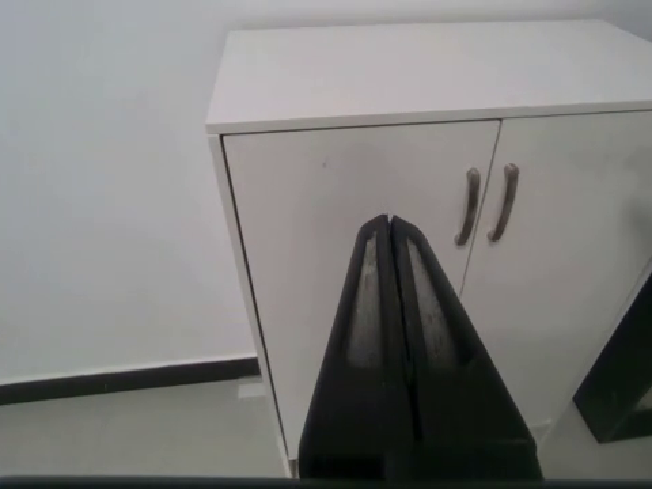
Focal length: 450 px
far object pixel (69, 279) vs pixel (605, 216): pixel (69, 279)
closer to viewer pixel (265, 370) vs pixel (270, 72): pixel (270, 72)
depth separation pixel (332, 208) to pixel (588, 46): 2.9 inches
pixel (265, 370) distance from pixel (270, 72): 12.8 inches
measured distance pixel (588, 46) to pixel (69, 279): 31.7 inches
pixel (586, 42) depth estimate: 18.8 inches
